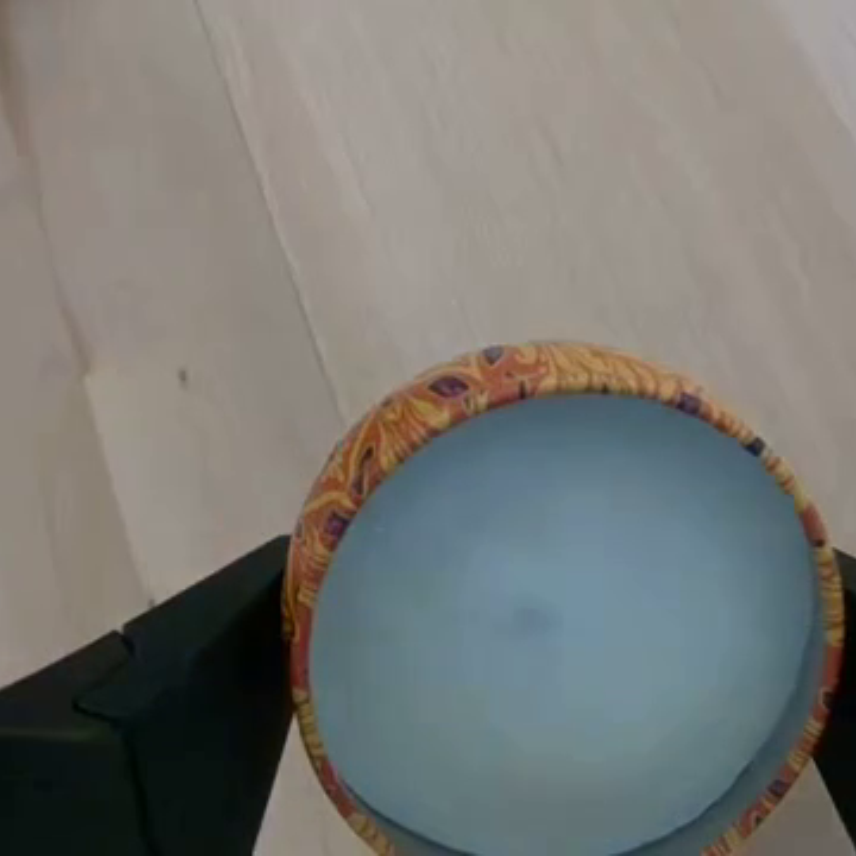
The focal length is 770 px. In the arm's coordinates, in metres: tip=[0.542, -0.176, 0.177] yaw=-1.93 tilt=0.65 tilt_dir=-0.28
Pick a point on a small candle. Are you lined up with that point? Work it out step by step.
Small candle: at (559, 628)
Where the gripper would land, going straight down: (529, 563)
Error right in the image ≈ 0.003 m
Error up in the image ≈ -0.011 m
Image right, in the arm's axes = (cos(yaw), sin(yaw)) = (cos(-1.93), sin(-1.93)) = (-0.352, -0.936)
Image up, in the arm's axes = (-sin(yaw), cos(yaw)) = (0.936, -0.352)
Move = error right * image right + error up * image up = 0.003 * (-0.352, -0.936) + (-0.011) * (0.936, -0.352) = (-0.011, 0.001) m
New position = tip + move = (0.542, -0.176) + (-0.011, 0.001) = (0.531, -0.175) m
Length of the move = sqrt((-0.011)^2 + 0.001^2) = 0.011 m
Lined up (within 0.02 m)? 0.011 < 0.02, so yes
